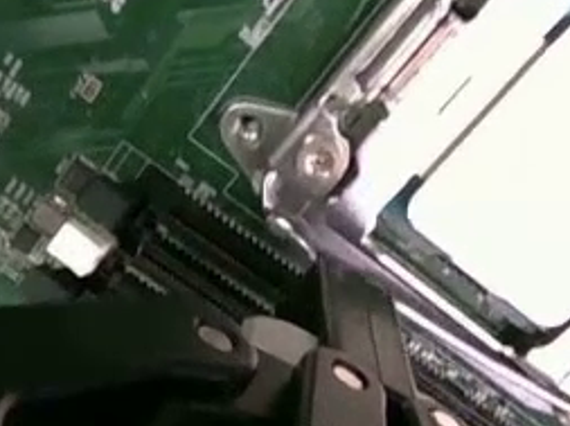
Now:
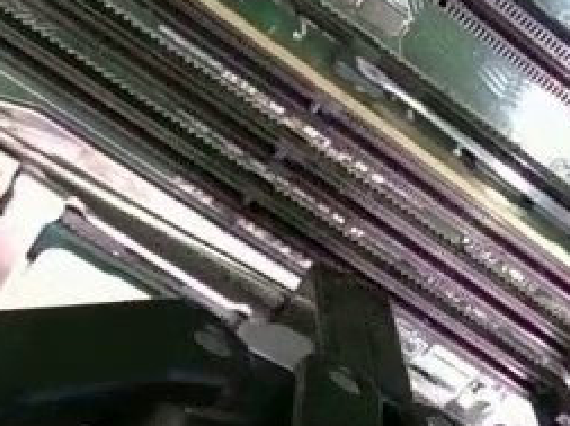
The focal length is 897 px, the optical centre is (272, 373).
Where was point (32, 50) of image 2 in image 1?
out of view
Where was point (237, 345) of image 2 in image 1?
on the gripper
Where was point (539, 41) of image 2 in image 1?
out of view
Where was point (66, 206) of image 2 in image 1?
out of view
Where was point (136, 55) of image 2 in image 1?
out of view
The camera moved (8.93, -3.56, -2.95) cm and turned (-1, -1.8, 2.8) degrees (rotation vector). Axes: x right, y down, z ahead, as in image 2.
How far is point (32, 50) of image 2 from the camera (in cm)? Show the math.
In image 1: out of view, so can't triangulate
Estimated depth ≈ 14.7 cm
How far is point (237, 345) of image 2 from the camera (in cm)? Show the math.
In image 1: it moves with the camera, so can't triangulate
Estimated depth ≈ 11.8 cm
